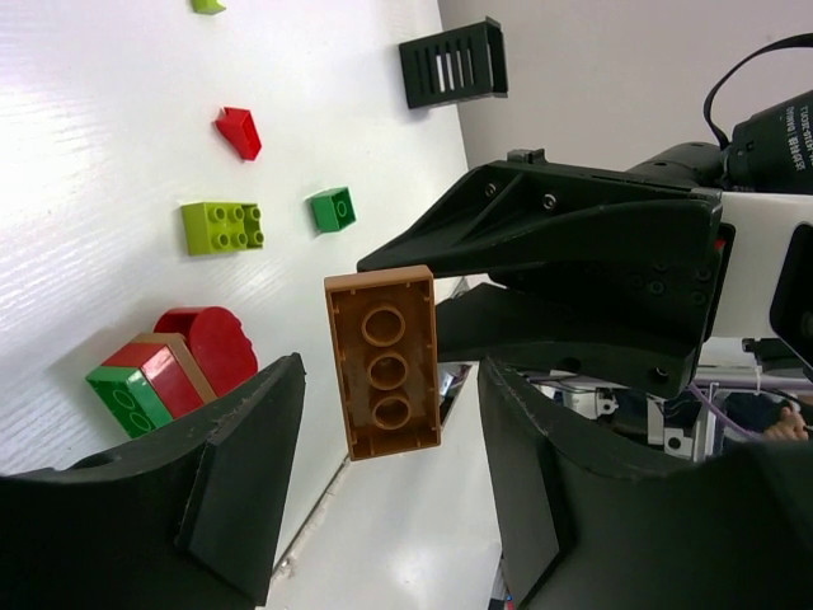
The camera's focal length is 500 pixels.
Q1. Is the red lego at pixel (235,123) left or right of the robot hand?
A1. left

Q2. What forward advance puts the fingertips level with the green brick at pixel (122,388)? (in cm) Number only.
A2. 4.6

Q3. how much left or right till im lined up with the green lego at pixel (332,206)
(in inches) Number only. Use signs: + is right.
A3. -2.3

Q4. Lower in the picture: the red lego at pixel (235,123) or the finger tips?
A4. the finger tips

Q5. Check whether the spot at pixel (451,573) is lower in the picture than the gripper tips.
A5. yep

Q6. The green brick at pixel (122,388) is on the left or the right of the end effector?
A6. left

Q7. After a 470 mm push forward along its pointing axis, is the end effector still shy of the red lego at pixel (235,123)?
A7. nope

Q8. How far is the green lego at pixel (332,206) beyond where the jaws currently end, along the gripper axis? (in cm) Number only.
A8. 25.1

